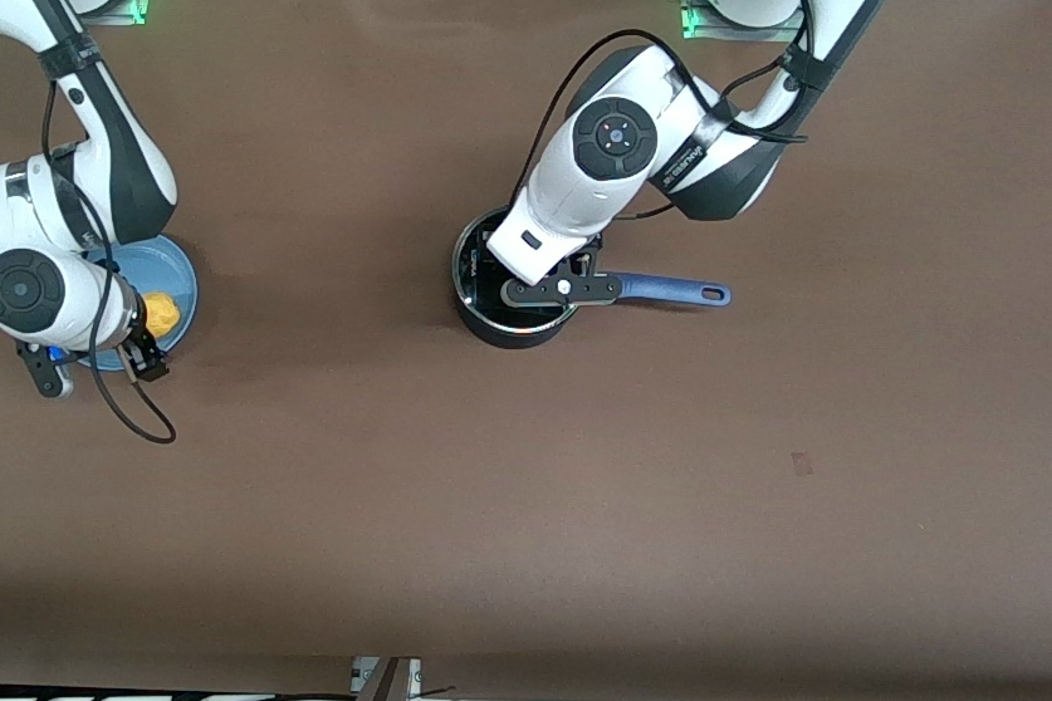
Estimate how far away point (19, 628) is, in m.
0.978
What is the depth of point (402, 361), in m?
1.084
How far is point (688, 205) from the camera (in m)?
0.734
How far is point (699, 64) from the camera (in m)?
1.227
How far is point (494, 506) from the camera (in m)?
1.023
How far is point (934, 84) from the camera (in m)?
1.215
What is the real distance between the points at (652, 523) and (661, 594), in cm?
8.4
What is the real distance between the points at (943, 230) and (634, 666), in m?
0.739
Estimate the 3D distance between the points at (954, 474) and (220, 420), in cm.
93.7
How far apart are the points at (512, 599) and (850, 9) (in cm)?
71.7
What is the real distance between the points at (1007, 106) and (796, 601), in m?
0.809
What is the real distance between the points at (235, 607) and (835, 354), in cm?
83.5
